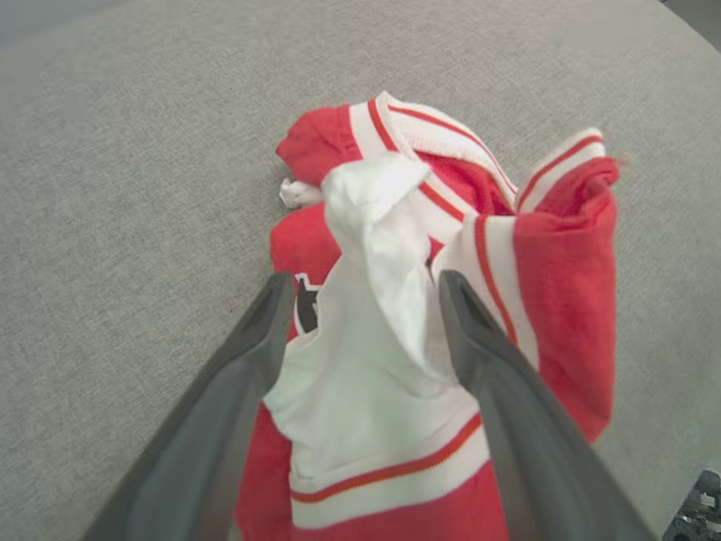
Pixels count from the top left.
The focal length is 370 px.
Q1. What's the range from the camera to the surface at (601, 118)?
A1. 27.2cm

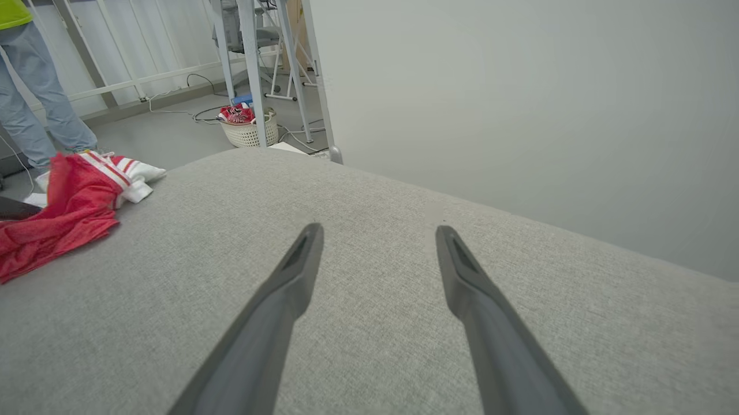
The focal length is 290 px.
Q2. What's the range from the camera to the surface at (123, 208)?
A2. 35.9cm

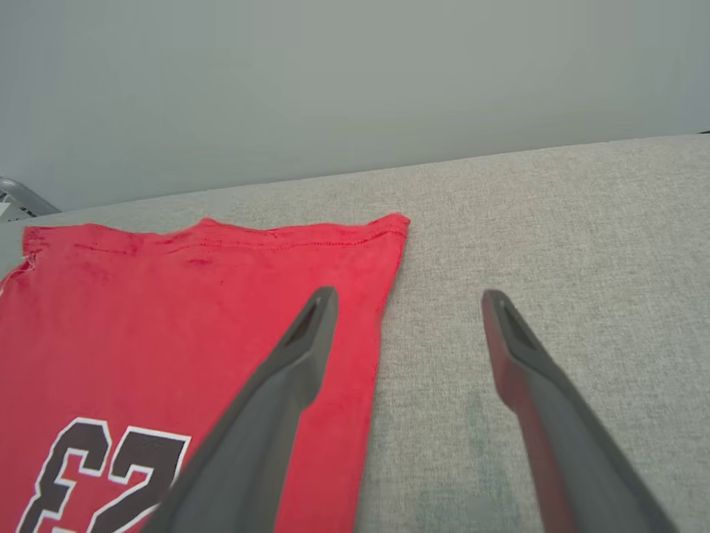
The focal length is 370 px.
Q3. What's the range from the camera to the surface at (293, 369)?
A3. 8.0cm

